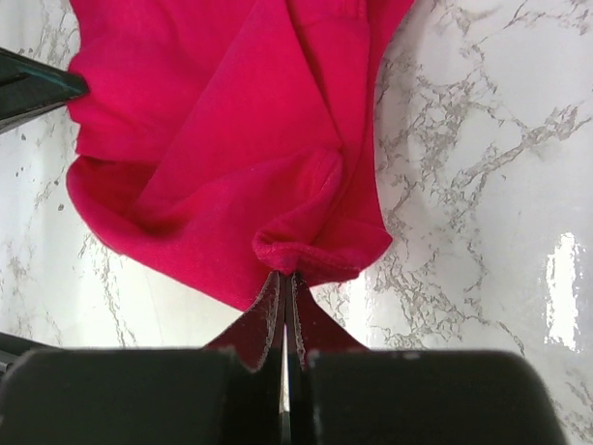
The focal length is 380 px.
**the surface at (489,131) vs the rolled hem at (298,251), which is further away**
The surface at (489,131)

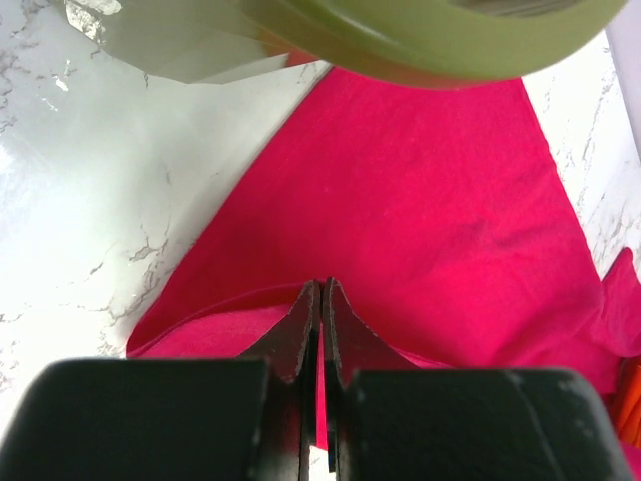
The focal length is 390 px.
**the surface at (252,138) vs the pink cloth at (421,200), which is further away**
The pink cloth at (421,200)

